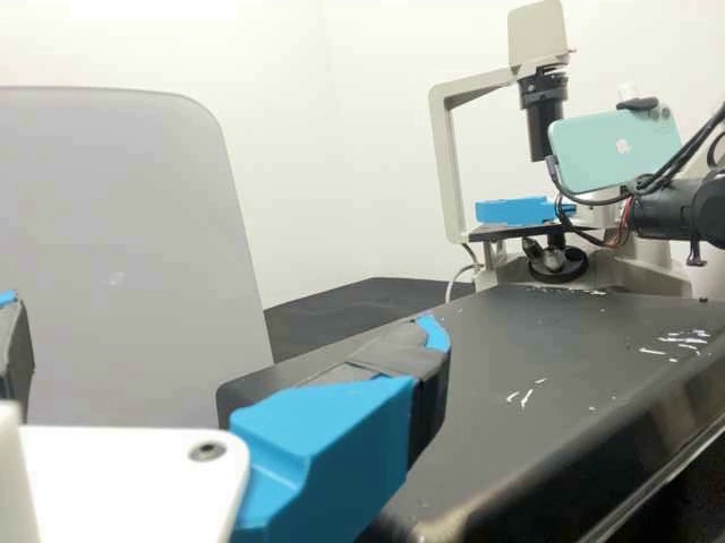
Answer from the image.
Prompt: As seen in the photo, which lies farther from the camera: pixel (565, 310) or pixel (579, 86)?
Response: pixel (579, 86)

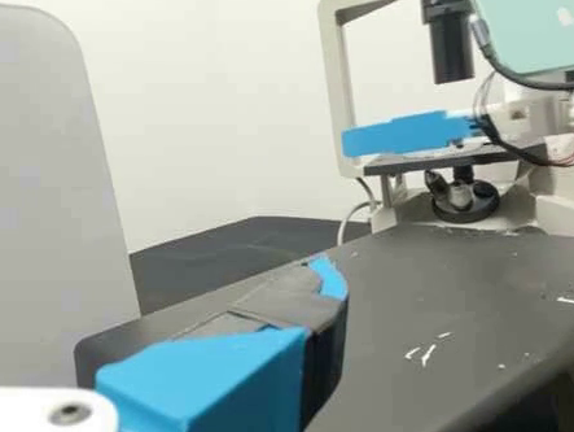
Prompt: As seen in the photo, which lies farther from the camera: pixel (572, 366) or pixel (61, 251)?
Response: pixel (61, 251)

